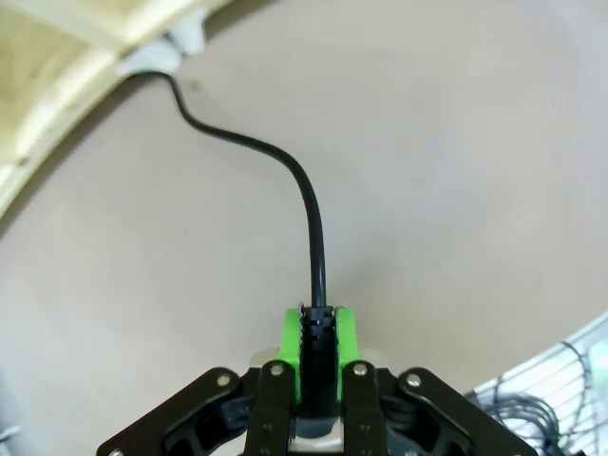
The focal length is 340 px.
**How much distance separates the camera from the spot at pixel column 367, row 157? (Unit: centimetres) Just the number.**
26.5

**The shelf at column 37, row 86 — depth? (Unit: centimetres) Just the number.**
26.8

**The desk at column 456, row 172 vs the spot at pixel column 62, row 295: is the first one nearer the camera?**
yes

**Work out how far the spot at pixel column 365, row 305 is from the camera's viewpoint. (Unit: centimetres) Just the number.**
27.0

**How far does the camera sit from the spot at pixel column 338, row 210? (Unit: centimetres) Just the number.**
27.2

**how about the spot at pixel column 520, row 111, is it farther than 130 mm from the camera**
yes

